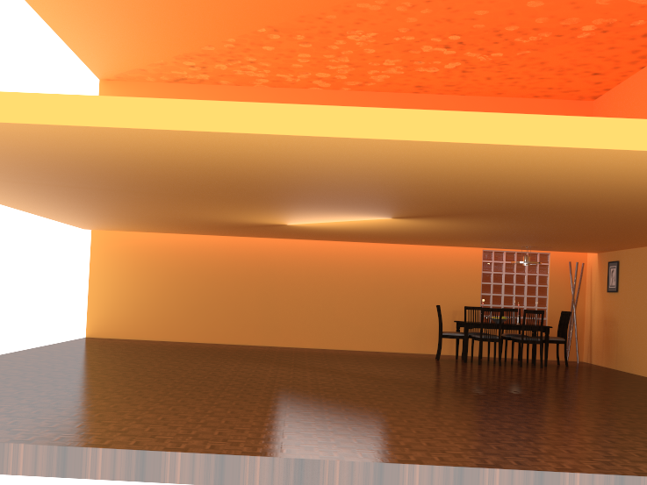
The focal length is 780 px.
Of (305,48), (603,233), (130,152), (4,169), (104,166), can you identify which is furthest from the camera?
(305,48)

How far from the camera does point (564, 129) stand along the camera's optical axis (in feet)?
13.9

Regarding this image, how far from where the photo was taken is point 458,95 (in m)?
12.8

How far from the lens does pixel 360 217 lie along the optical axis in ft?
27.3

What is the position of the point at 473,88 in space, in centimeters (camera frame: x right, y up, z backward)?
(232, 239, -1234)

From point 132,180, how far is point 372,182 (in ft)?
6.35

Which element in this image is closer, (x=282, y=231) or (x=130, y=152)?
(x=130, y=152)

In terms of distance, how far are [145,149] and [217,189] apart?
5.90 feet

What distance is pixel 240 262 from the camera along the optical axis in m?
12.5

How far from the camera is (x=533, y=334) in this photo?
1175cm

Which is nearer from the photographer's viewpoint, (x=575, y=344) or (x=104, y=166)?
(x=104, y=166)

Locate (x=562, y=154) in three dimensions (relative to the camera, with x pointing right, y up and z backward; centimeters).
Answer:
(133, 49, -443)

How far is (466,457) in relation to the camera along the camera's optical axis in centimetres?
435

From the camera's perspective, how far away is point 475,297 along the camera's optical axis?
12.6m

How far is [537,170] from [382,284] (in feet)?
25.2

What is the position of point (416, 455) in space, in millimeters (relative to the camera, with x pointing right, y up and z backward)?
(518, -1189, -4322)

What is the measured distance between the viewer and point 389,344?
1250 cm

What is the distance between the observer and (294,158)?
16.0ft

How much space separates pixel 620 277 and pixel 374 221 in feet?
15.0

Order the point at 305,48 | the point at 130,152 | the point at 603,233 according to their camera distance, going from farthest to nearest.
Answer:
the point at 305,48 > the point at 603,233 > the point at 130,152

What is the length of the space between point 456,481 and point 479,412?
84.4 inches

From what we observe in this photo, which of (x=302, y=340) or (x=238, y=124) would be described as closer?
(x=238, y=124)

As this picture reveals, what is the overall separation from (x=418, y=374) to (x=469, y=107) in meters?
5.38
